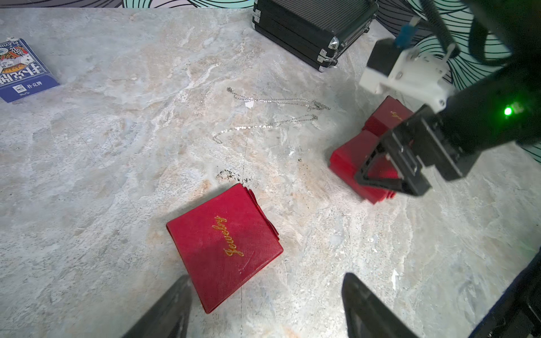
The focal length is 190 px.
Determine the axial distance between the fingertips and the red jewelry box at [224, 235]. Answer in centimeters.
7.9
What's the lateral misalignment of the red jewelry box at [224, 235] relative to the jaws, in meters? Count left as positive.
0.042
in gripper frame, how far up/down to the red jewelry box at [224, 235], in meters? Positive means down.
0.049
